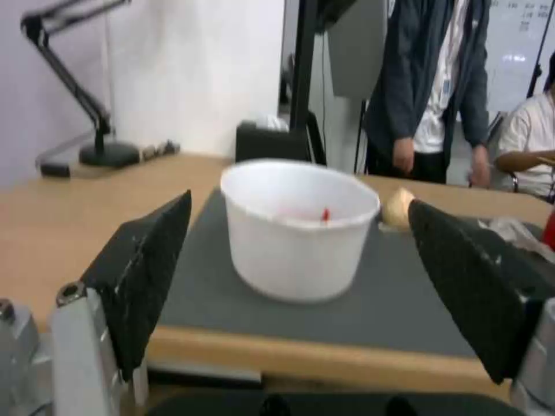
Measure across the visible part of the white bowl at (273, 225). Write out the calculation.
Real size ≈ 17.7 cm
Opposite edges: (226, 212), (361, 250)
Size in pixels = √((361 − 226)² + (250 − 212)²) = 140 px
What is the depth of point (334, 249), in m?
0.329
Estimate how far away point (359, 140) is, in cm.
290.4
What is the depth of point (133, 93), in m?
0.876
